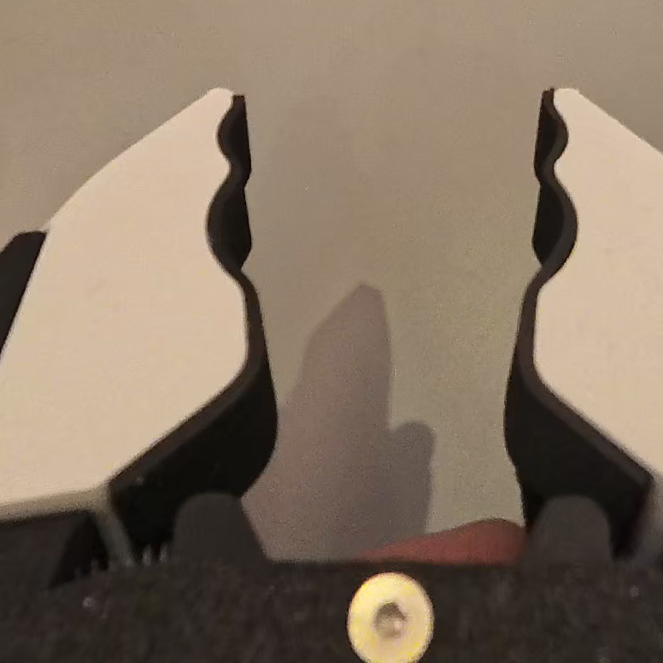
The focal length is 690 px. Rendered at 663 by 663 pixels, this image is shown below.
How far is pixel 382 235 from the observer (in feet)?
0.689

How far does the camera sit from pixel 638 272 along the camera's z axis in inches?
3.24

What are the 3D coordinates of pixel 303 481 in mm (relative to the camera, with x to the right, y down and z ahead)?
(-6, 34, 194)

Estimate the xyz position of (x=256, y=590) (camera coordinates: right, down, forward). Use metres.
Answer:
(-0.005, 0.018, 0.058)

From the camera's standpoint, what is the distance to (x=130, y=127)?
21.4 centimetres

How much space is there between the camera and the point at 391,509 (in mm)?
193

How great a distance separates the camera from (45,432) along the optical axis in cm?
7.4

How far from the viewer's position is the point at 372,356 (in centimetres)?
20.2

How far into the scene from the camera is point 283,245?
20.8 centimetres

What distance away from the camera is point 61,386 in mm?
77

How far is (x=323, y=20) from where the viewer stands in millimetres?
227
